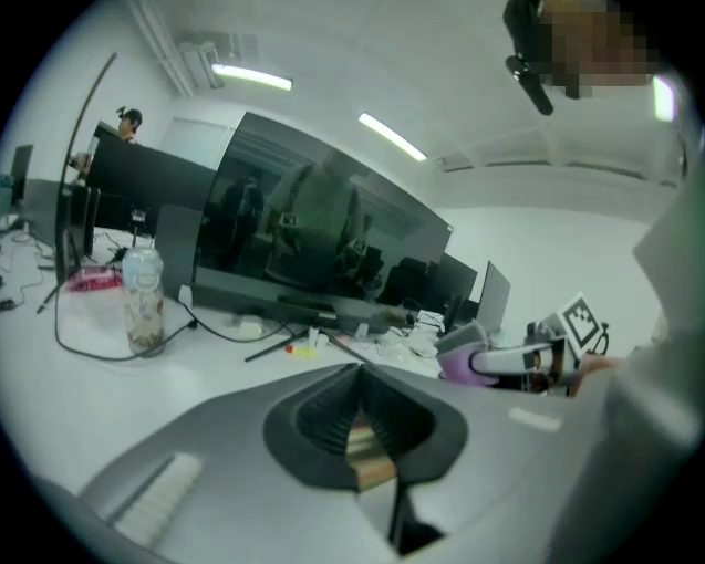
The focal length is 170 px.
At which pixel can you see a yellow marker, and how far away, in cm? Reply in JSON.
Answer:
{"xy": [299, 351], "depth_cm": 38.2}

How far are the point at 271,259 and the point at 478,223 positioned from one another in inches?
135.20

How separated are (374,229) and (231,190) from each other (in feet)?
1.025

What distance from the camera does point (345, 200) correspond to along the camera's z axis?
1.112 ft

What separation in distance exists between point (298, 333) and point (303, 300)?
0.118 meters

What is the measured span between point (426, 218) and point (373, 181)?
0.631 ft

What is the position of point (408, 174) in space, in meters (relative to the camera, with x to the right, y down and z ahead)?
(1.218, -2.347, 3.149)

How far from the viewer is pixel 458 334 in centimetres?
18.3

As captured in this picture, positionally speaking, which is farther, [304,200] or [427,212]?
[427,212]

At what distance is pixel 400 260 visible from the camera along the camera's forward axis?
44.2 cm

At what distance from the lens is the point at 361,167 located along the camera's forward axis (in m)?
0.328

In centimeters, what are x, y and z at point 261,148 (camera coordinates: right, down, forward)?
(-17.2, -25.3, 24.4)

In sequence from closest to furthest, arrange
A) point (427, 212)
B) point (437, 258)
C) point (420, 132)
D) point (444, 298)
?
point (427, 212) < point (437, 258) < point (444, 298) < point (420, 132)

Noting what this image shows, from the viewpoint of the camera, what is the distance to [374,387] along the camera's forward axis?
0.091 meters

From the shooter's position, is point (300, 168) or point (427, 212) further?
point (427, 212)

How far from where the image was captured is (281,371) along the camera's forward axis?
0.310m

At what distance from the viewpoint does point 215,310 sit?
40.4 cm

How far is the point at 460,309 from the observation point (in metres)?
0.799
